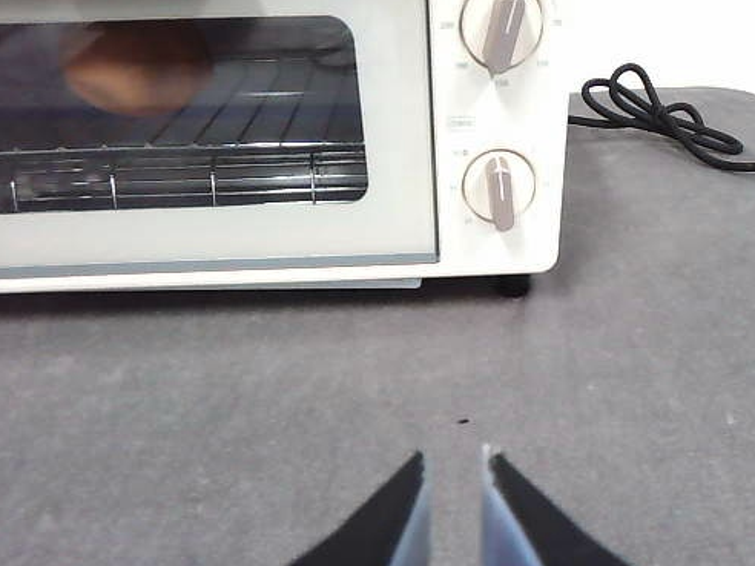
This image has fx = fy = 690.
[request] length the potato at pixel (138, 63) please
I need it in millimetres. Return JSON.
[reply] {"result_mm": 64}
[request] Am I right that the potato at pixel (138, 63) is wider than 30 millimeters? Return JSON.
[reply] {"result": true}
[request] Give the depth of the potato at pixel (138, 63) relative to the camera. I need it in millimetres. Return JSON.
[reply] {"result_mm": 314}
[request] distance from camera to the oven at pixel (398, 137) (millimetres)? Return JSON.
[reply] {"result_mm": 338}
